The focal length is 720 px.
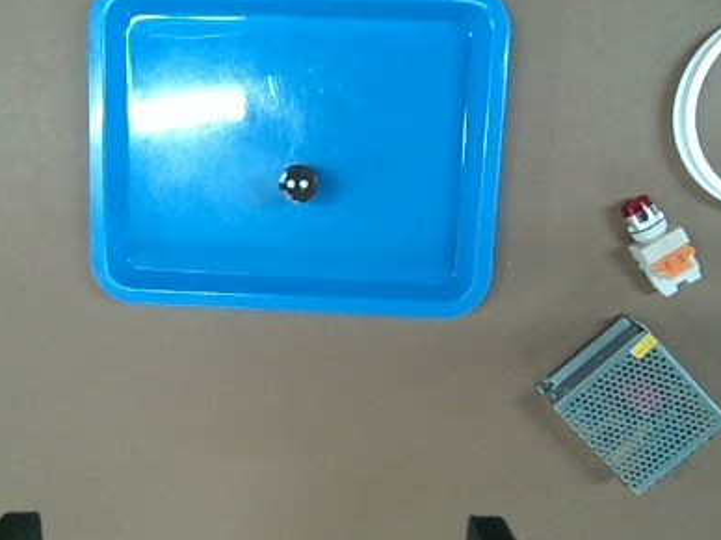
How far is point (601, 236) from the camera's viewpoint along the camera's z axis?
629mm

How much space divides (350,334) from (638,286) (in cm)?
25.0

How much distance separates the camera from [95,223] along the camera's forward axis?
0.593 m

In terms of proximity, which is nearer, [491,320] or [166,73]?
[166,73]

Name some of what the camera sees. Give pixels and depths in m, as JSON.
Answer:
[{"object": "capacitor", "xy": [298, 182], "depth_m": 0.569}]

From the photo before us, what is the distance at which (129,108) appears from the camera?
599mm

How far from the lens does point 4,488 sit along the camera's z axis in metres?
0.651

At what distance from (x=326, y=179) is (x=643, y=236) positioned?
0.264m

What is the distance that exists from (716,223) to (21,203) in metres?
0.597

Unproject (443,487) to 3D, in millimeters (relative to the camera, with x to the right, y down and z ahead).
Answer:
(74, 199, 661)

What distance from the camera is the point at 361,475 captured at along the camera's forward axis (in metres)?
0.657

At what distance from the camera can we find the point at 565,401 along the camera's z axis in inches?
24.01

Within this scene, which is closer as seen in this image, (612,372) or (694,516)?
(612,372)

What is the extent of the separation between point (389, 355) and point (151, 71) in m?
0.318

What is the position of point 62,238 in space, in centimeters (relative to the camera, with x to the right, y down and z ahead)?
(-26.4, -2.8, 61.6)

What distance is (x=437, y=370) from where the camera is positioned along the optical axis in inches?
25.34

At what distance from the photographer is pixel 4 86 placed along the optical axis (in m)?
0.595
